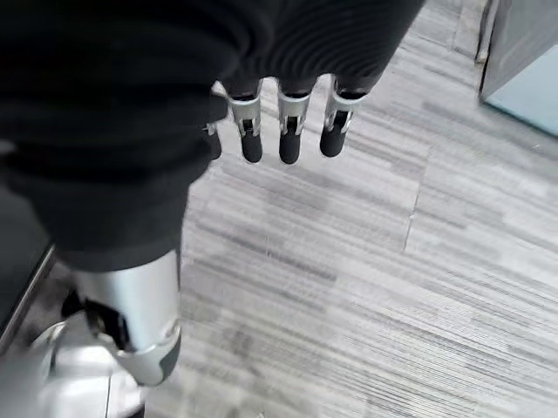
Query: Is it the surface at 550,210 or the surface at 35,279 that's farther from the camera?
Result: The surface at 550,210 sits farther back.
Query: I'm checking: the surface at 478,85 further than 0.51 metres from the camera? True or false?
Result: true
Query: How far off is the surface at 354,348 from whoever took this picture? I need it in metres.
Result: It's about 0.569 metres away.
